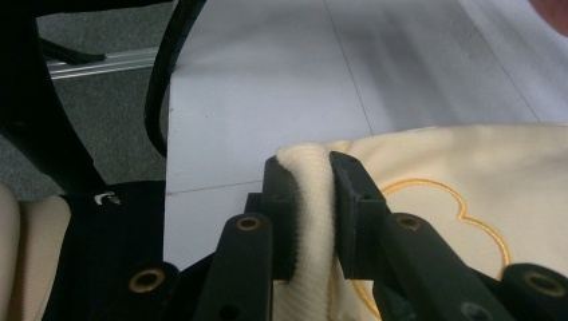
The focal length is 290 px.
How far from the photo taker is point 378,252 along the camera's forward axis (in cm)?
7.6

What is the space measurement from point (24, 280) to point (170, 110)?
0.16 metres

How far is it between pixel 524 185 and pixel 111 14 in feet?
4.85

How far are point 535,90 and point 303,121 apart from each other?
0.451ft

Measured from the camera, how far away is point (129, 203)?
26.7 cm

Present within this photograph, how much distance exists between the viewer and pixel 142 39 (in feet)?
3.68

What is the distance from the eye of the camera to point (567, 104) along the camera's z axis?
0.16 metres

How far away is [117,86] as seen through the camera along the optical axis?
1.02m

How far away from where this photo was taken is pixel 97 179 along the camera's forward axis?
1.235 feet

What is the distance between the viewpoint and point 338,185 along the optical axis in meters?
0.09

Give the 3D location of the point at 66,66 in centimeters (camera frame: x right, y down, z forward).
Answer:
(-78.7, -34.1, 104.6)

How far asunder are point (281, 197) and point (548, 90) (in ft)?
0.61

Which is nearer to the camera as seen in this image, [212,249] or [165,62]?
[212,249]

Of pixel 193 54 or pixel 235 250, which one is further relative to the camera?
pixel 193 54

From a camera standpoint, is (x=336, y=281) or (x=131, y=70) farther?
(x=131, y=70)

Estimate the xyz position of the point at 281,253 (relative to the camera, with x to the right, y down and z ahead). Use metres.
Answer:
(0.000, 0.026, 0.080)

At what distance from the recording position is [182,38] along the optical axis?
0.15 metres

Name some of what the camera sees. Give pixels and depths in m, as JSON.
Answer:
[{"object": "ribbed knit hem", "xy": [311, 201], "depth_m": 0.090}]
